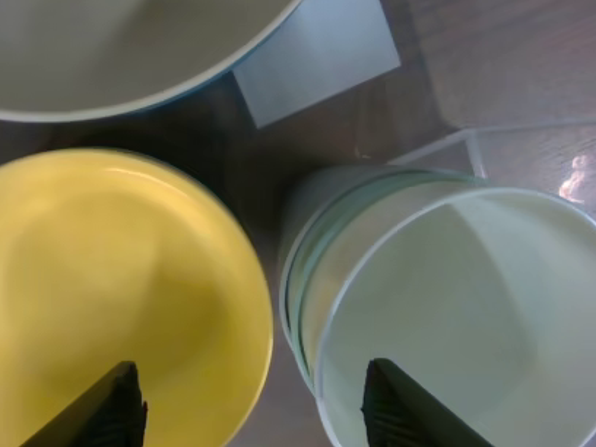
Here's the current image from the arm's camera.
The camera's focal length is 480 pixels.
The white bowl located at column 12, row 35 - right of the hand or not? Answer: No
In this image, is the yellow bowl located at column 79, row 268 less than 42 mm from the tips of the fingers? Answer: No
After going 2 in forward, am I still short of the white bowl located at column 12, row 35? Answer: Yes
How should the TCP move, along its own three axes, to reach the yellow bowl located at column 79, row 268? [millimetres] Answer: Left 66 mm, down 22 mm, forward 78 mm
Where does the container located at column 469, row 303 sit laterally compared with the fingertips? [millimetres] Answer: Right 67 mm
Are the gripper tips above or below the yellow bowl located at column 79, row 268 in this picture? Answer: Below
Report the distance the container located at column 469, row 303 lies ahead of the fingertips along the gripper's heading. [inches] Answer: 2.0 in
